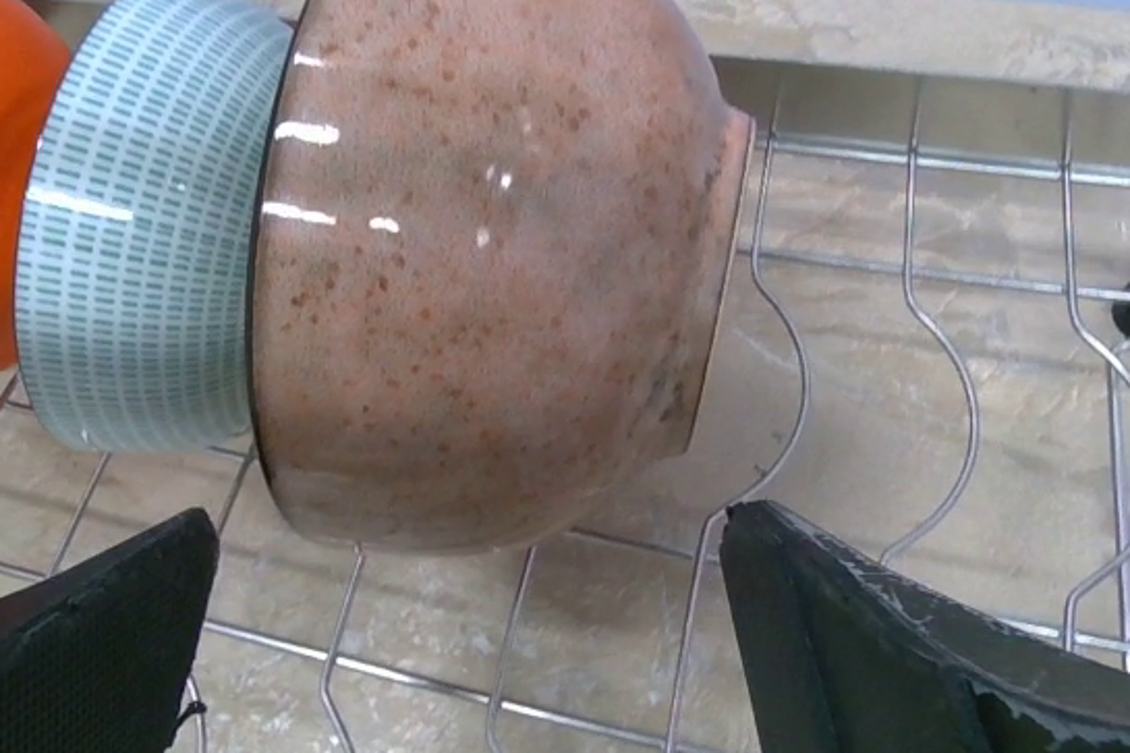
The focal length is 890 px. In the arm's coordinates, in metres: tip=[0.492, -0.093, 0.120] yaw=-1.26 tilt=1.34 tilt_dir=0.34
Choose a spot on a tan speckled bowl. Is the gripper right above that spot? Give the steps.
Tan speckled bowl: at (506, 156)
Going straight down, the gripper lands at: (483, 522)
Offset right in the image ≈ 0.011 m
Offset up in the image ≈ 0.034 m
Image right, in the arm's axes = (cos(yaw), sin(yaw)) = (cos(-1.26), sin(-1.26)) = (0.306, -0.952)
Image up, in the arm's axes = (-sin(yaw), cos(yaw)) = (0.952, 0.306)
Move = offset right × image right + offset up × image up = 0.011 × (0.306, -0.952) + 0.034 × (0.952, 0.306) = (0.036, 0.000) m
Goal = tip + move = (0.492, -0.093) + (0.036, 0.000) = (0.528, -0.093) m
Length of the move = √(0.036² + 0.000²) = 0.036 m
Lined up (within 0.02 m)? 0.036 ≥ 0.02, so no
